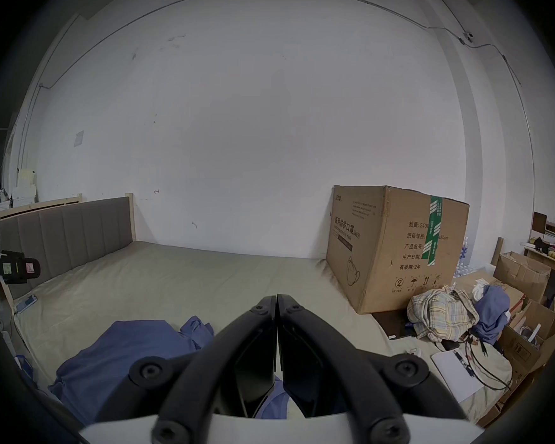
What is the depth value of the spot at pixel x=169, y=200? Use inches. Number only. 45.2
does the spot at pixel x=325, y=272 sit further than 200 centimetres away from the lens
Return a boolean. False
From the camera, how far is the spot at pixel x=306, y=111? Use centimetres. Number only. 102.5
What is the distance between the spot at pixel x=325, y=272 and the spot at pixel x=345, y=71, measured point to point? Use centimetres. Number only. 139.5
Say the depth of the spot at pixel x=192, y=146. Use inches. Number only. 42.5
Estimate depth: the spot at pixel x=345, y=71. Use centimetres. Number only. 94.5
